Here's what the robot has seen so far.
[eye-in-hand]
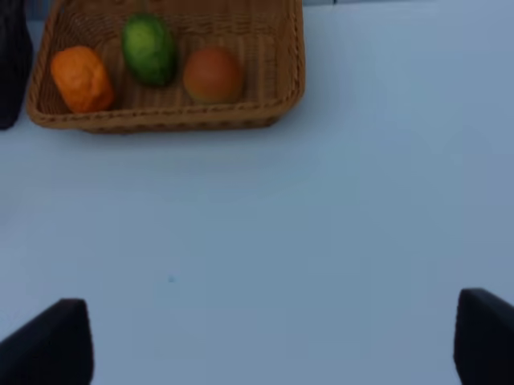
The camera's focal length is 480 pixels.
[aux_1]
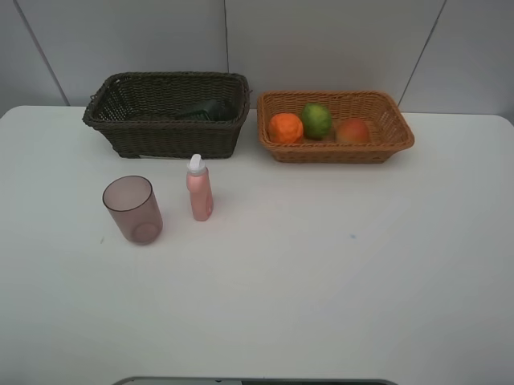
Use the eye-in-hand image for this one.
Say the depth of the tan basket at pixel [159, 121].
49.3 centimeters
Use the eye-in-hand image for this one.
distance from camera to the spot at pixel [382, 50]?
58.9 centimeters
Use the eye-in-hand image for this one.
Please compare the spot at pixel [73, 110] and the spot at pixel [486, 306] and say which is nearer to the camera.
the spot at pixel [486, 306]
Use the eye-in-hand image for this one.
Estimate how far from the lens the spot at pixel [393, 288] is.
45.6 centimeters
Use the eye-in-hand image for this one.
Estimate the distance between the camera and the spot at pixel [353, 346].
43.5 centimeters
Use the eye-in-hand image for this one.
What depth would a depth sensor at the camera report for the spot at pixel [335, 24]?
61.5 centimeters
